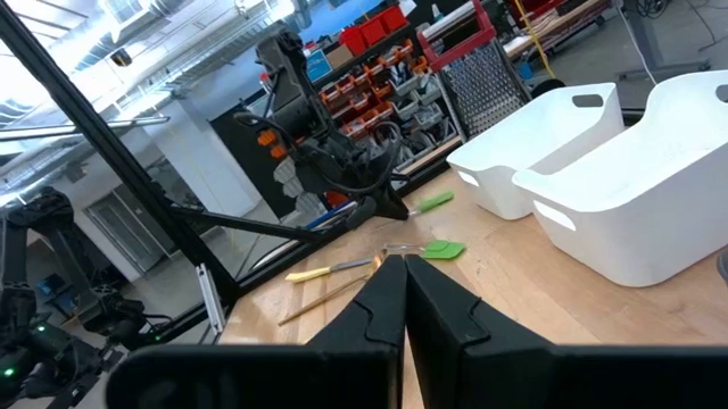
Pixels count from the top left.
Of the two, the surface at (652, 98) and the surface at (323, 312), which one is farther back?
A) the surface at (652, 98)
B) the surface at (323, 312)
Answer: B
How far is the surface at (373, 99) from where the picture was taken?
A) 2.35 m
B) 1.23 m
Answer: A
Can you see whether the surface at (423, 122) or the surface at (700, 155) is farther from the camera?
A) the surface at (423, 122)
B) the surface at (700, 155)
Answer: A
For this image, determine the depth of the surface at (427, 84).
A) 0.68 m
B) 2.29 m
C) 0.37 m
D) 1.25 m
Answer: B
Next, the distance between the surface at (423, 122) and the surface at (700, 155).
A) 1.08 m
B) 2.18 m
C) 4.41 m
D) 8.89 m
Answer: B
